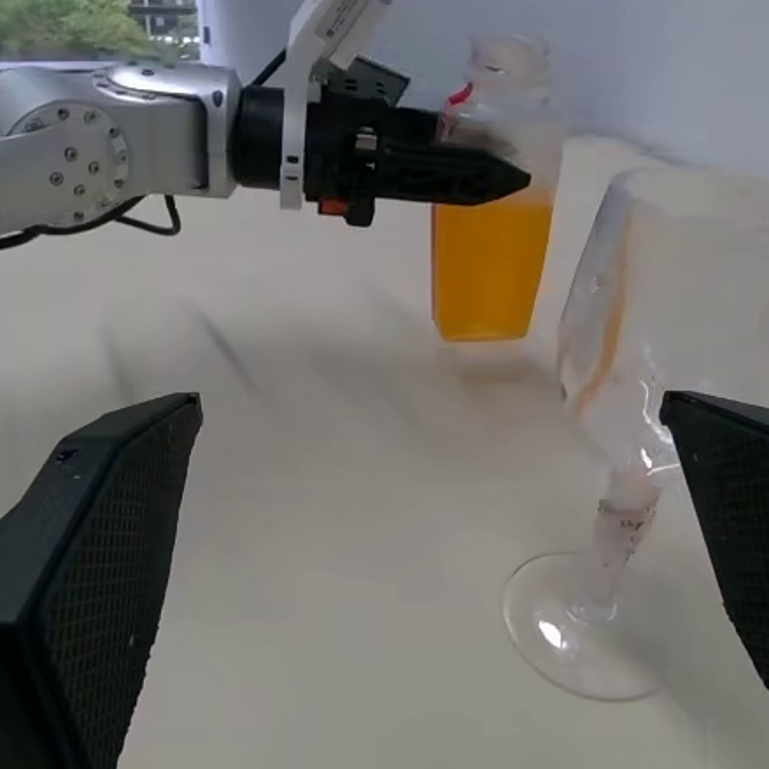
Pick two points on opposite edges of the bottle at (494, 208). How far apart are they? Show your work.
Physical span ≈ 17.1 cm
Opposite edges: (481, 340), (512, 37)
Apparent span = √((512 - 481)² + (340 - 37)²) = 305 px
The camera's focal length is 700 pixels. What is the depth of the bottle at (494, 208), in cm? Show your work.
Depth = focal length · physical span / apparent span = 700 · 17.1 / 305 = 39.2 cm
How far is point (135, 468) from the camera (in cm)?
7.7
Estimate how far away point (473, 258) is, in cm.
39.4
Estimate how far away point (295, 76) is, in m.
0.326
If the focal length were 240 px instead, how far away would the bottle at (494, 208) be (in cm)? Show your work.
Depth = focal length · physical span / apparent span = 240 · 17.1 / 305 = 13.5 cm
